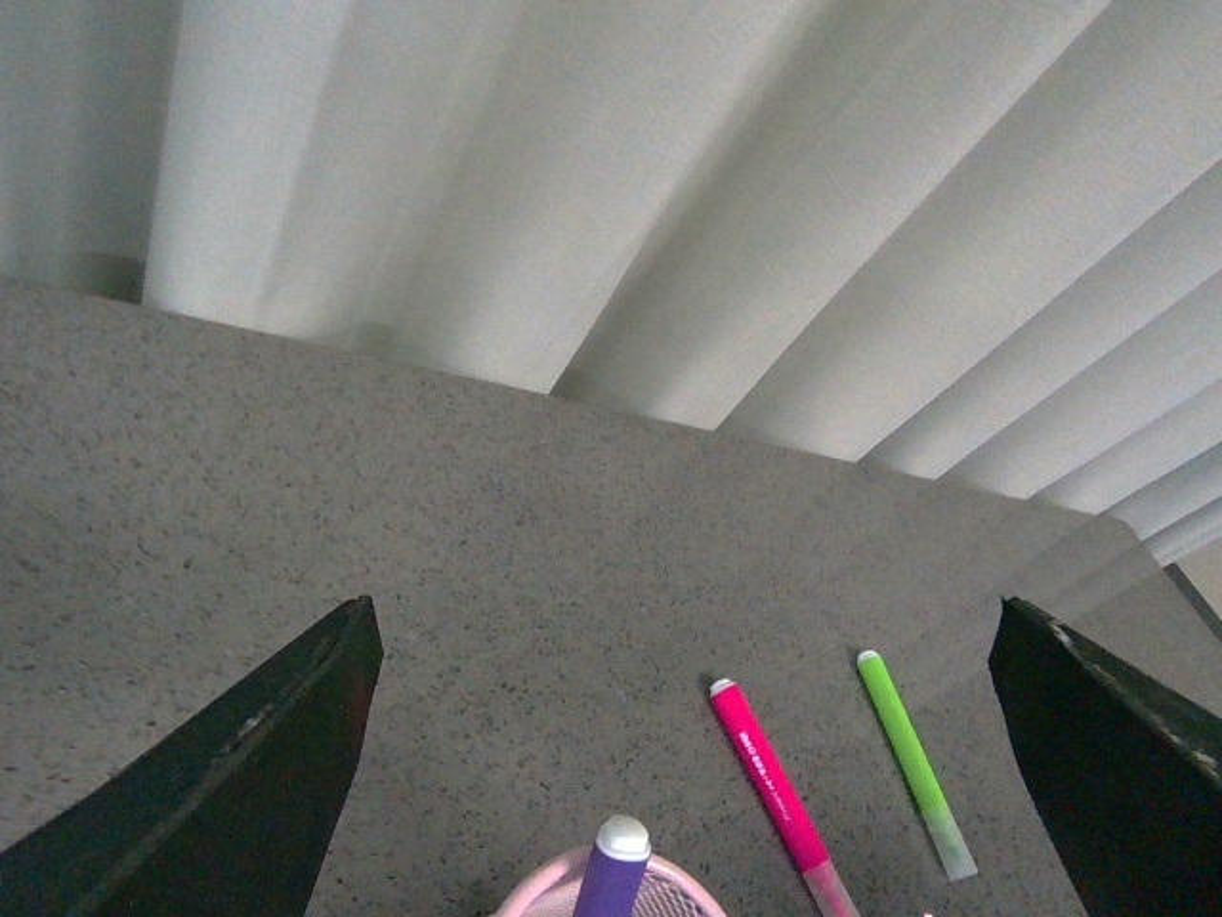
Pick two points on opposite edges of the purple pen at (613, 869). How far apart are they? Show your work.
True size ≈ 1.4 cm
Opposite edges: (589, 862), (640, 878)
Size in the image = √((640 - 589)² + (878 - 862)²) = 53 px
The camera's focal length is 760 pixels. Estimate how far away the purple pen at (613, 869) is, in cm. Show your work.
Depth = focal length · true size / size in the image = 760 · 1.4 / 53 = 20.1 cm
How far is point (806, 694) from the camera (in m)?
0.443
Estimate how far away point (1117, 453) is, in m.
0.784
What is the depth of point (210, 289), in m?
0.381
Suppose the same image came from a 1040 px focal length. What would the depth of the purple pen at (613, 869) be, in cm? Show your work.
Depth = focal length · true size / size in the image = 1040 · 1.4 / 53 = 27.5 cm
